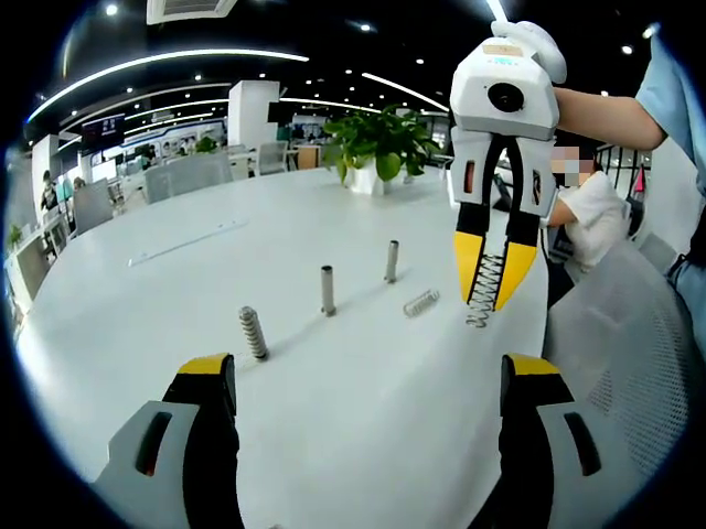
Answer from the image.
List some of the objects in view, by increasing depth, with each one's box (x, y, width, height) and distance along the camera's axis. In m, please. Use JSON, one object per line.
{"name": "metal pin", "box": [321, 266, 15, 51], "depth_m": 0.224}
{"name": "metal pin", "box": [384, 240, 15, 44], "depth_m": 0.310}
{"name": "green potted plant", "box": [324, 105, 115, 89], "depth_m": 0.612}
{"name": "gray mesh chair", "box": [145, 152, 89, 52], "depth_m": 0.800}
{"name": "green potted plant", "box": [195, 136, 22, 17], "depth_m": 2.293}
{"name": "gray mesh chair", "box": [256, 141, 32, 35], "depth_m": 2.824}
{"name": "black monitor", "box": [267, 102, 26, 24], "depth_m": 3.100}

